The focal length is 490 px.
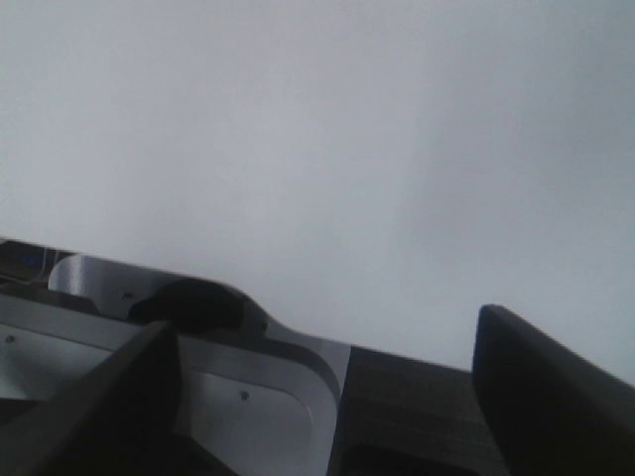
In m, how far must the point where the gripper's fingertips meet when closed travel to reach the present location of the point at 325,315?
0.204

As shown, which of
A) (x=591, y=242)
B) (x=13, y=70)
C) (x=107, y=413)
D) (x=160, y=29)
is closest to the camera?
(x=107, y=413)

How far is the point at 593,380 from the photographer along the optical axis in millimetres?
85

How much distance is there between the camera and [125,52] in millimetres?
317

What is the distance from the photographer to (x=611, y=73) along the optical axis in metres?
0.270

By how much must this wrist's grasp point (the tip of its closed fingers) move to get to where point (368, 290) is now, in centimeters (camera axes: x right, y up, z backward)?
(3.2, -1.3, -19.4)

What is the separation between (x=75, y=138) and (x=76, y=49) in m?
0.057

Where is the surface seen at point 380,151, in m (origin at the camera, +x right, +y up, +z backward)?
(0.038, 0.042, -0.299)

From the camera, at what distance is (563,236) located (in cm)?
28.8

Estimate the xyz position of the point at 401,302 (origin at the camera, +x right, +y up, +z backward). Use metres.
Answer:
(0.052, -0.052, -0.312)

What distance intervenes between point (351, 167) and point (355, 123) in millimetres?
26

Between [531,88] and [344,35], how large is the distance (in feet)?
0.360

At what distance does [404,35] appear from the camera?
286 millimetres

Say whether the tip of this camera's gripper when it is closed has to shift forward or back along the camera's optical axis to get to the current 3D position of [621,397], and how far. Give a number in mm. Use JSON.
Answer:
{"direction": "back", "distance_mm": 41}

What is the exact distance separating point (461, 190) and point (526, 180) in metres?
0.036

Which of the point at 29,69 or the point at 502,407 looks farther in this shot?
the point at 29,69

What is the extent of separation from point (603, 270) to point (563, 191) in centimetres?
5.1

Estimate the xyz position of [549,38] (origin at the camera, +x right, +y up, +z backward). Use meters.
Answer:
(0.126, 0.099, -0.273)

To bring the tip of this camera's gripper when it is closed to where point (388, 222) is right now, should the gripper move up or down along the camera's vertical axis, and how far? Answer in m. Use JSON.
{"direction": "up", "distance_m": 0.030}

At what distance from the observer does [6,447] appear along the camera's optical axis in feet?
0.225

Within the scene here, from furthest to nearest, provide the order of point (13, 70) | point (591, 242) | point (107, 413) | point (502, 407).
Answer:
1. point (13, 70)
2. point (591, 242)
3. point (502, 407)
4. point (107, 413)

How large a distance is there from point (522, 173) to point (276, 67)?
157mm

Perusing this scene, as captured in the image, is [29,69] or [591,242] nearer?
[591,242]

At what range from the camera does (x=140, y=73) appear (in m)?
0.317

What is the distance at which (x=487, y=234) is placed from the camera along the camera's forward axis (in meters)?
0.295

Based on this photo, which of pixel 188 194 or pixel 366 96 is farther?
pixel 188 194

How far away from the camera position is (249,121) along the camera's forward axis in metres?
0.310
